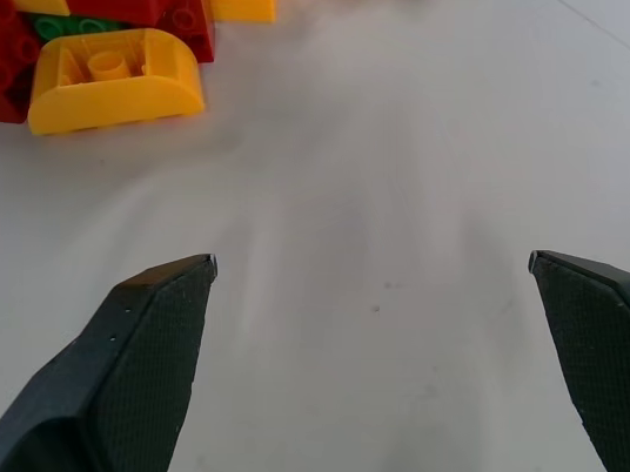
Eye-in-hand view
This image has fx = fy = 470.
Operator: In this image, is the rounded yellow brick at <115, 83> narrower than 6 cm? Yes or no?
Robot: yes
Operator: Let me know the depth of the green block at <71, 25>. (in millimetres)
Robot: 160 mm
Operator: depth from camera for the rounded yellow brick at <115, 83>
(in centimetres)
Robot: 15.3 cm
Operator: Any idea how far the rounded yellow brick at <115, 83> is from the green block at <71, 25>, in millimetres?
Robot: 31 mm
